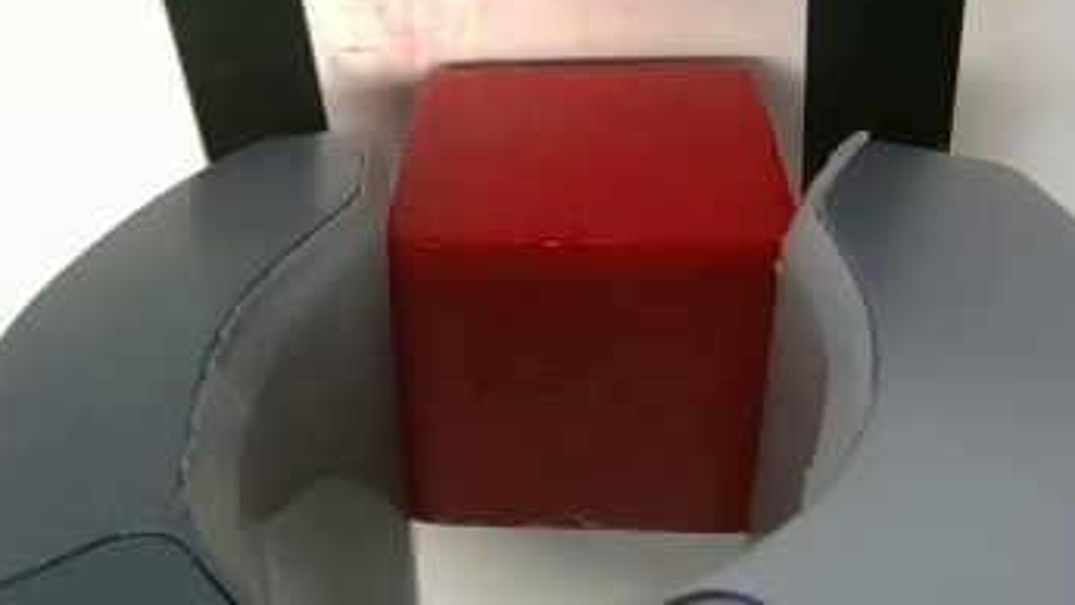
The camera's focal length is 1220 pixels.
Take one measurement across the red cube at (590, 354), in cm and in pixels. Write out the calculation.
Actual size ≈ 5.6 cm
Endpoints: (590, 60), (590, 528)
Size in the image = 528 − 60 = 468 px
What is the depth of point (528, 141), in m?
0.13
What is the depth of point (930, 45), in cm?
14.8
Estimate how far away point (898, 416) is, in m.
0.07
